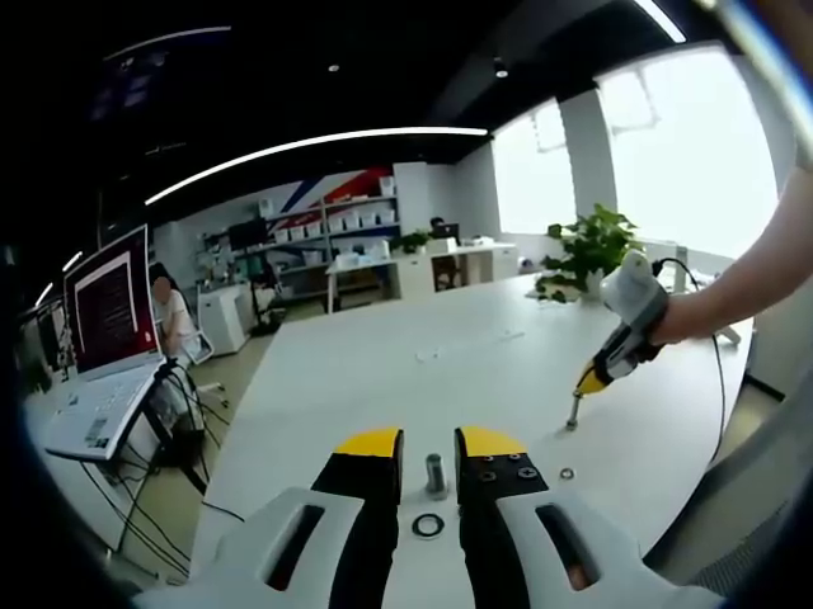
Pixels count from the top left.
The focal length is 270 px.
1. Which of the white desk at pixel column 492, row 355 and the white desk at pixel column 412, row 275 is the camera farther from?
the white desk at pixel column 412, row 275
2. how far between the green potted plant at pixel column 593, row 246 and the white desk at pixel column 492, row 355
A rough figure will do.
roughly 569 millimeters
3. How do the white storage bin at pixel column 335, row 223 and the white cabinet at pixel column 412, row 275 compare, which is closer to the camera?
the white cabinet
